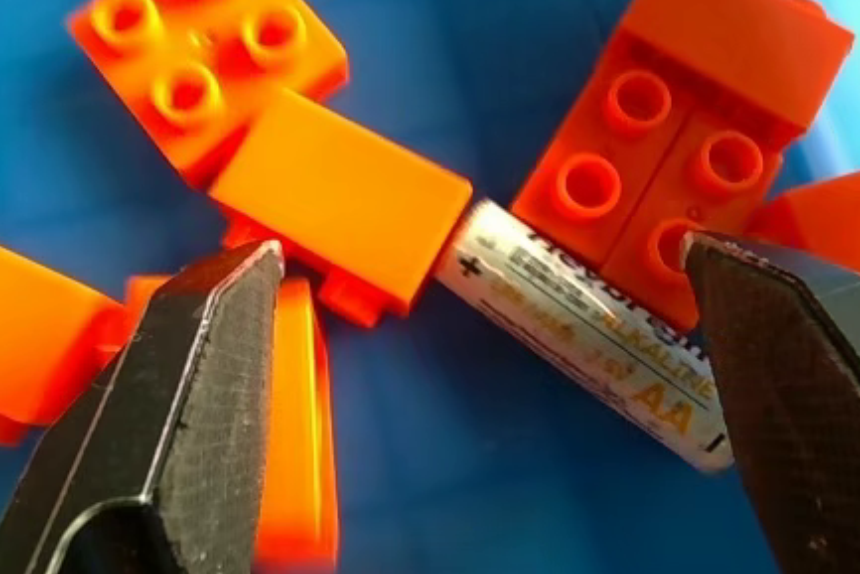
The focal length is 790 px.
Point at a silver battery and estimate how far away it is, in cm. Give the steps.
Position in the image: (517, 277)
Opposite edges: (573, 377), (629, 298)
Size in pixels = √((629 − 573)² + (377 − 298)²) = 97 px
Real size ≈ 1.4 cm
Distance from the camera = focal length × real size / size in pixels = 790 × 1.4 / 97 = 11.4 cm
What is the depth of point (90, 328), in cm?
10.2
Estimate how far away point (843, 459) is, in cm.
6.8
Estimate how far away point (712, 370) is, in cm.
10.1
